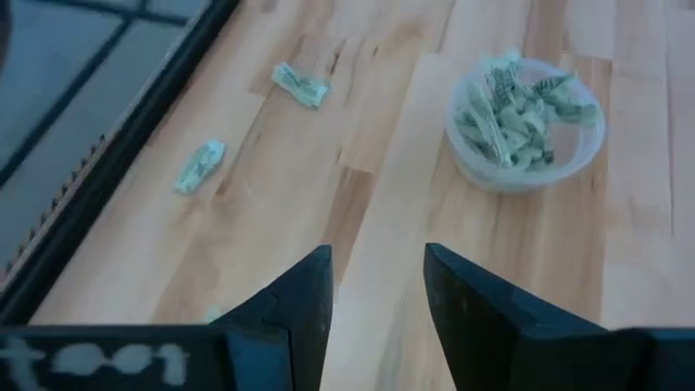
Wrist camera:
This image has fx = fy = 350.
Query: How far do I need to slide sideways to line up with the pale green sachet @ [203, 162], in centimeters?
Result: That's 14.0 cm to the left.
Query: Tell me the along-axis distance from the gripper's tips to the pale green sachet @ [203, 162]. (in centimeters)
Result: About 20.5 cm.
